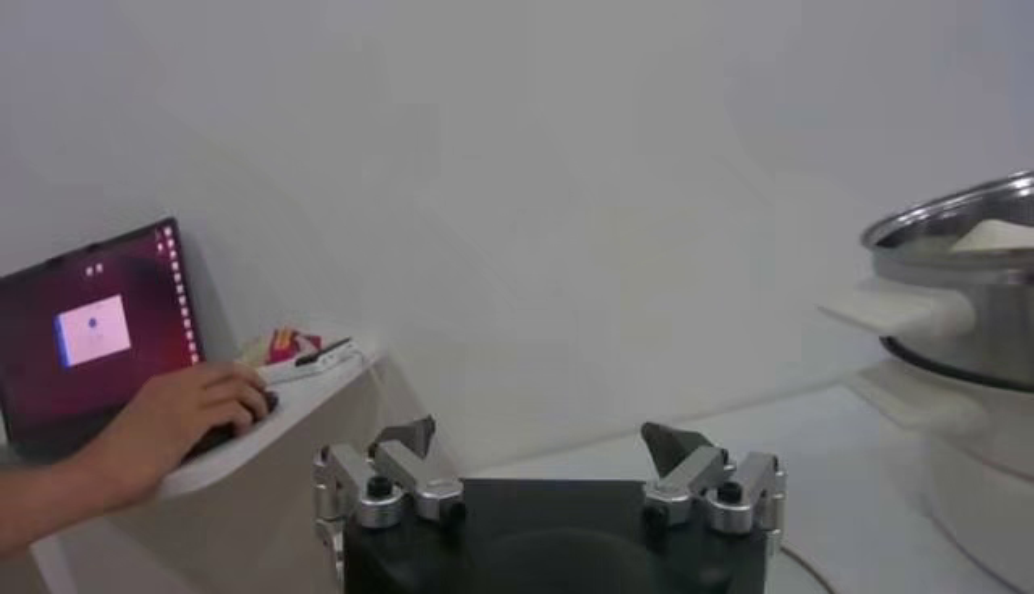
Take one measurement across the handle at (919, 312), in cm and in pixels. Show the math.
Actual size ≈ 8.0 cm
Endpoints: (834, 299), (974, 321)
Size in the image = √((974 - 834)² + (321 - 299)²) = 142 px
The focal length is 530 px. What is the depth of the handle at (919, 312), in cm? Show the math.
Distance from the camera = focal length · actual size / size in the image = 530 · 8.0 / 142 = 29.9 cm
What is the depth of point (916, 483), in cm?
44.2
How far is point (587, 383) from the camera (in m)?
0.686
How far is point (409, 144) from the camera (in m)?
0.654
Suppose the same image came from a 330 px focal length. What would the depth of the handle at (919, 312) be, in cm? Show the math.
Distance from the camera = focal length · actual size / size in the image = 330 · 8.0 / 142 = 18.6 cm
